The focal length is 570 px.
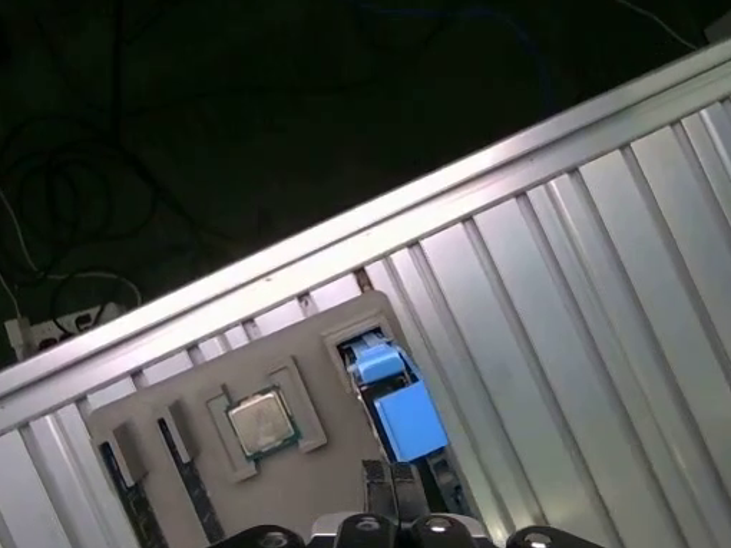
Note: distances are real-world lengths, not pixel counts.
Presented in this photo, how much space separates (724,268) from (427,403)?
285mm

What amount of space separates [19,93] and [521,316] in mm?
1227

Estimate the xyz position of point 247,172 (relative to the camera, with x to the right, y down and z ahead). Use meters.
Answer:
(-0.250, -0.214, 1.194)

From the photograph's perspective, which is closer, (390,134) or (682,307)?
(682,307)

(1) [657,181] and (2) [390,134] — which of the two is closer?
(1) [657,181]

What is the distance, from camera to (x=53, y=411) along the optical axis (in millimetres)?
362

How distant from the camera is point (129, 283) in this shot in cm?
118.0

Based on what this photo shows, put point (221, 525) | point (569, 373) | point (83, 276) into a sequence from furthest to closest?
point (83, 276) → point (569, 373) → point (221, 525)

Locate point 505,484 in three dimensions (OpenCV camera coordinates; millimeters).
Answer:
(92, 139, 376)

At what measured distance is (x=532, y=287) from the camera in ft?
1.25

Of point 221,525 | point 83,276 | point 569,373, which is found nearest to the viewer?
point 221,525

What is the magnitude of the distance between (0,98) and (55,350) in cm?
108.1

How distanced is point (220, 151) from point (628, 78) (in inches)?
35.68

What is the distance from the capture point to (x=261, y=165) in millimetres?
1195

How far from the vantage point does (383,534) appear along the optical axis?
109mm

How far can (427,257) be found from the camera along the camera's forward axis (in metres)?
0.38

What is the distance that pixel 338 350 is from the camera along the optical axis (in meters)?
0.34

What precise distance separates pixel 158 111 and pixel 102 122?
0.396 feet

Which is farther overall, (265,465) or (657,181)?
(657,181)

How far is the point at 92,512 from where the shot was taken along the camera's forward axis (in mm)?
361

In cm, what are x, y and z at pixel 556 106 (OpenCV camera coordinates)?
(41.6, -36.4, 123.3)

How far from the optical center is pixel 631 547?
1.247 feet

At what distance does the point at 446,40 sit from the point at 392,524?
4.106 ft
